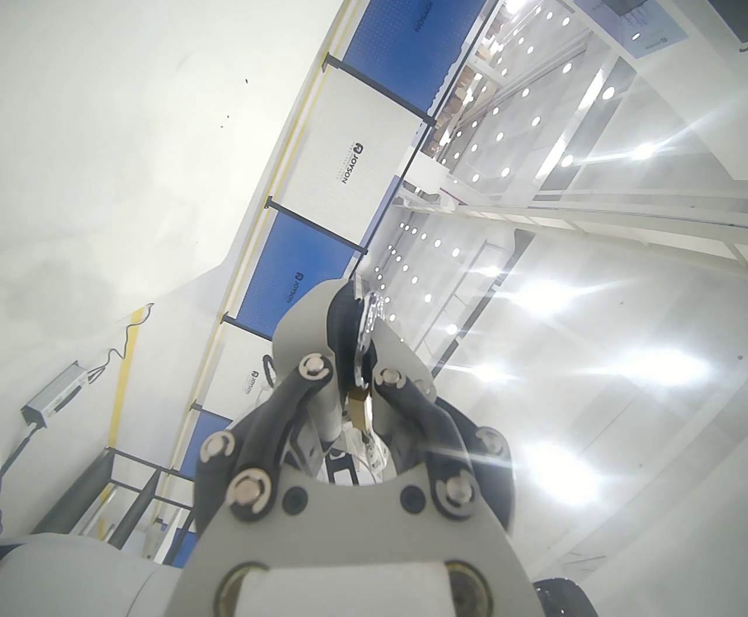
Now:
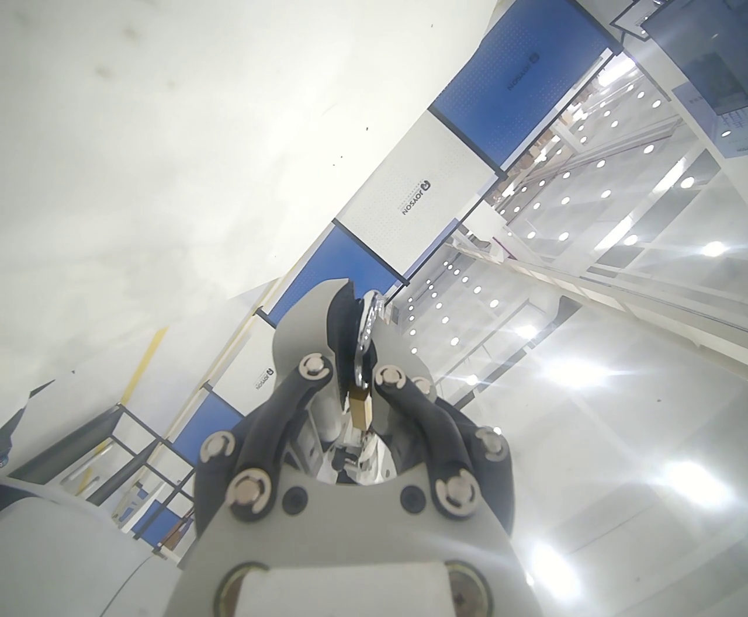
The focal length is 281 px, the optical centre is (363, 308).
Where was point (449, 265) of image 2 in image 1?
[405, 226]
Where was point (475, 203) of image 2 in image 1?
[411, 156]
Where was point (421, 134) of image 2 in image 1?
[341, 95]
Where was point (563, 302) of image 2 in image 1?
[518, 235]
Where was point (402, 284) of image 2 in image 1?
[360, 253]
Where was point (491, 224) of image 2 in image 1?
[435, 175]
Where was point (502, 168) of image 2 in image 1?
[429, 114]
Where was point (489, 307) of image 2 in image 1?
[452, 257]
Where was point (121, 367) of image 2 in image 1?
[97, 410]
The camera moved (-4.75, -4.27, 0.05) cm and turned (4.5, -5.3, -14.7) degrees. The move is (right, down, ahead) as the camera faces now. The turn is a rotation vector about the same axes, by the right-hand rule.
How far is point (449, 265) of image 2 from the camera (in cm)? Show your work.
Same point in image 1: (405, 226)
Lens distortion: small
Without the rotation = (405, 226) rotated by (-4.5, 5.3, 14.7) degrees = (448, 264)
Shift in x = 448 − 449 = -1 px, too small to triangulate
Estimated depth ≈ 860.7 cm
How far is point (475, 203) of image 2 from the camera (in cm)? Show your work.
Same point in image 1: (411, 156)
Lens distortion: small
Without the rotation = (411, 156) rotated by (-4.5, 5.3, 14.7) degrees = (470, 200)
Shift in x = 470 − 475 = -5 px, too small to triangulate
Estimated depth ≈ 284.2 cm
